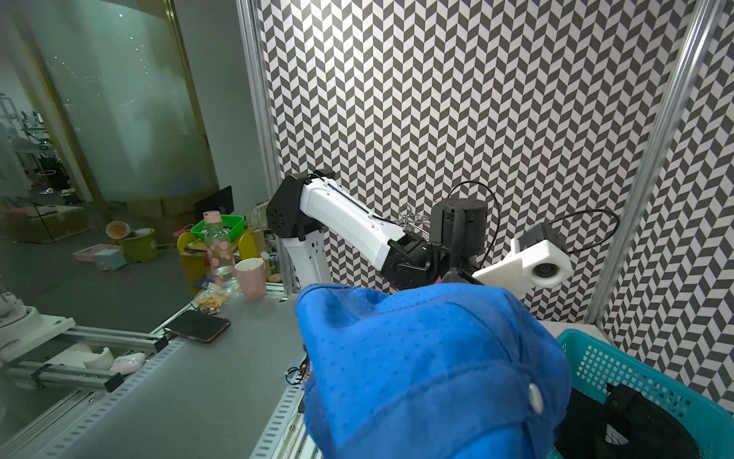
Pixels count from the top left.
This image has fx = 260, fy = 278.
[request] From the camera, how far is the surface at (293, 196), in inches? Digits only.
[reply] 16.9
[request] From the camera, how far is the surface at (348, 225), in inches? Digits only.
[reply] 15.4
[request] From the camera, how far is the surface at (473, 150), in inches? Digits only.
[reply] 25.9
[request] From the camera, how far is the surface at (402, 36), in inches? Digits only.
[reply] 22.9
[request] From the camera, how far is the surface at (586, 90), in inches? Digits only.
[reply] 22.7
